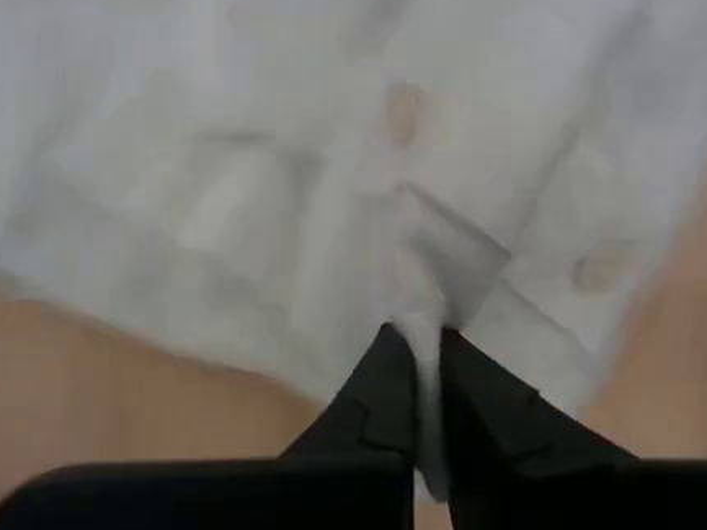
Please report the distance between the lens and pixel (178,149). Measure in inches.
I'd say 7.3 inches.
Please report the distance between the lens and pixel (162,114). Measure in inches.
I'd say 7.3 inches.
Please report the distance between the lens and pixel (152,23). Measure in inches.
I'd say 7.3 inches.
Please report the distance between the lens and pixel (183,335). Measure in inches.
I'd say 7.3 inches.
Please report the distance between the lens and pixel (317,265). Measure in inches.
I'd say 7.7 inches.
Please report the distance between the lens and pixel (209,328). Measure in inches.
I'd say 7.3 inches.
